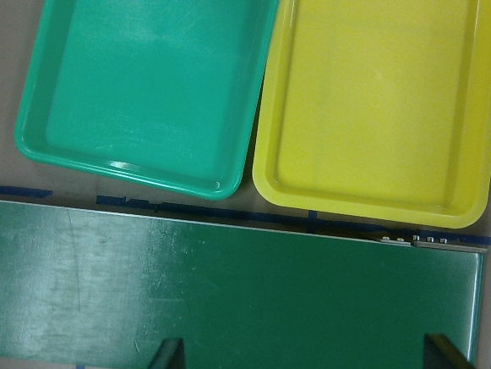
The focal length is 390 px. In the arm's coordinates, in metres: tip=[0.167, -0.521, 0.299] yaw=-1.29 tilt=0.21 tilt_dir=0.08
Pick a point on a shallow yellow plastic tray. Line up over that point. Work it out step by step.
Shallow yellow plastic tray: pixel (382, 89)
Going straight down, the gripper lands at: (276, 283)
Error right in the picture ≈ 0.130 m
Error up in the picture ≈ 0.213 m
Picture right, in the arm's axes = (cos(yaw), sin(yaw)) = (cos(-1.29), sin(-1.29)) = (0.277, -0.961)
Picture up, in the arm's axes = (-sin(yaw), cos(yaw)) = (0.961, 0.277)
Move = error right · picture right + error up · picture up = 0.130 · (0.277, -0.961) + 0.213 · (0.961, 0.277) = (0.241, -0.066) m
Goal = tip + move = (0.167, -0.521) + (0.241, -0.066) = (0.408, -0.587) m
Length of the move = √(0.241² + (-0.066)²) = 0.250 m
Already lined up (within 0.02 m)? 0.250 ≥ 0.02, so no
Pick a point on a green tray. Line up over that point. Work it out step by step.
Green tray: pixel (141, 90)
Going straight down, the gripper lands at: (276, 283)
Error right in the picture ≈ -0.147 m
Error up in the picture ≈ 0.213 m
Picture right, in the arm's axes = (cos(yaw), sin(yaw)) = (cos(-1.29), sin(-1.29)) = (0.277, -0.961)
Picture up, in the arm's axes = (-sin(yaw), cos(yaw)) = (0.961, 0.277)
Move = error right · picture right + error up · picture up = -0.147 · (0.277, -0.961) + 0.213 · (0.961, 0.277) = (0.164, 0.200) m
Goal = tip + move = (0.167, -0.521) + (0.164, 0.200) = (0.331, -0.321) m
Length of the move = √(0.164² + 0.200²) = 0.259 m
Already lined up (within 0.02 m)? 0.259 ≥ 0.02, so no
